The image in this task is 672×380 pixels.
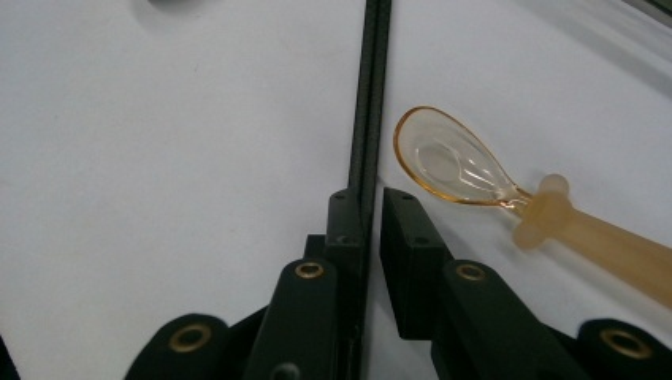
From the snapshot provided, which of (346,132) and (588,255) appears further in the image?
(346,132)

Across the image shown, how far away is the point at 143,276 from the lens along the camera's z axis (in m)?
0.119

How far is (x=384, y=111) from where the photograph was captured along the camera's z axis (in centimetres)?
13.5

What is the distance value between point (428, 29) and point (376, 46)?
0.025 metres

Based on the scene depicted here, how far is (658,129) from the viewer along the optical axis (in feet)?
0.411

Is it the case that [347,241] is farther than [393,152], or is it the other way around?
[393,152]

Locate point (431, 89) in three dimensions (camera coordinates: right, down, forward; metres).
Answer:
(0.038, -0.040, 0.137)

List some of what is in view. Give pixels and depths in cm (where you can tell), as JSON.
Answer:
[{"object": "clear amber plastic spoon", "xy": [462, 163]}, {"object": "chopsticks", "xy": [373, 95], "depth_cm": 13.7}]

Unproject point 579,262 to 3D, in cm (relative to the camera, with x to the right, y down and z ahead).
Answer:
(7.7, 2.3, 10.8)

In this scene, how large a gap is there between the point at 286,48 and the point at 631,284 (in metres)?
0.152

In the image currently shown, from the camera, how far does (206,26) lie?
16.1cm

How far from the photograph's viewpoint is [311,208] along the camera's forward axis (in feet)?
0.403

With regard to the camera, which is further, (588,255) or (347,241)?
(588,255)

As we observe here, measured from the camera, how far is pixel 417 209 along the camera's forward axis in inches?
3.37

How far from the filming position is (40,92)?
0.155 metres

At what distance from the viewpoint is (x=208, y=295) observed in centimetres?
11.5

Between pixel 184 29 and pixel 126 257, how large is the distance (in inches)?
4.22

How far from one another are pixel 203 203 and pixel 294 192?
34 mm
